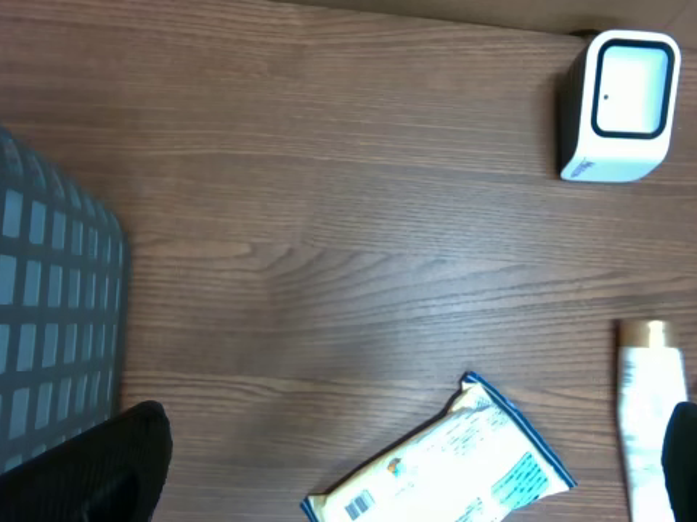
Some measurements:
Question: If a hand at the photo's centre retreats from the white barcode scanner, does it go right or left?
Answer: left

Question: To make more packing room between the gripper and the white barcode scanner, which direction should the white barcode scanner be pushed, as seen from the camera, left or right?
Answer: right

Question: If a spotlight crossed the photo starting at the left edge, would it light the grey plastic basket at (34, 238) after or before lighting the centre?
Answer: before

